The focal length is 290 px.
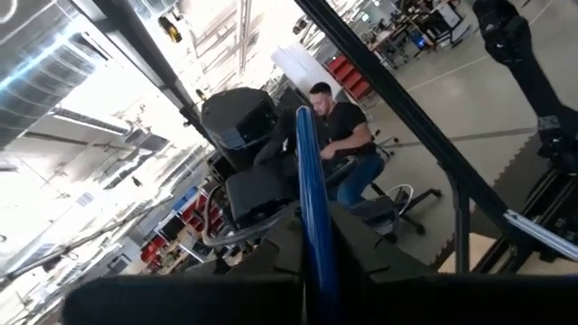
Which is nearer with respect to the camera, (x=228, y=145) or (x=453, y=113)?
(x=228, y=145)

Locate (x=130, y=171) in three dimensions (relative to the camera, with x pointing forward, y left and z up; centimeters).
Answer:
(493.7, 271.8, -12.1)

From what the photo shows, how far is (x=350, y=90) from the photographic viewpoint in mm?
5281

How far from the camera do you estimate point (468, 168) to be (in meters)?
0.601

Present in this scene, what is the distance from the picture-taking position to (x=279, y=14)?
5055 mm

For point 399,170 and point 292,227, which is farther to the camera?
point 399,170

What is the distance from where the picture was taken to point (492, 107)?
287.0 centimetres

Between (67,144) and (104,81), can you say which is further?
(67,144)

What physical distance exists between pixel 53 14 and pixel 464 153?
127.96 inches

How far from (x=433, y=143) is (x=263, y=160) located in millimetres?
458

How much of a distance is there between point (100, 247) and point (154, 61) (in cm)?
397.1

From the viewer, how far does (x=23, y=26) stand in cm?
169.2

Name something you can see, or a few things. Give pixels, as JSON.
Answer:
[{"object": "seated person", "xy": [348, 135]}, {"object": "blue handle", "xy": [307, 171]}]

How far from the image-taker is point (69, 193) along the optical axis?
4168 millimetres

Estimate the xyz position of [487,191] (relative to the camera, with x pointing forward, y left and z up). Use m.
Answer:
(0.611, -0.414, -0.057)

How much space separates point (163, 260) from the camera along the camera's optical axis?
187.59 inches

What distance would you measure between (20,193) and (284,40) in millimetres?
4296

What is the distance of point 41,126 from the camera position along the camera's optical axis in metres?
3.037
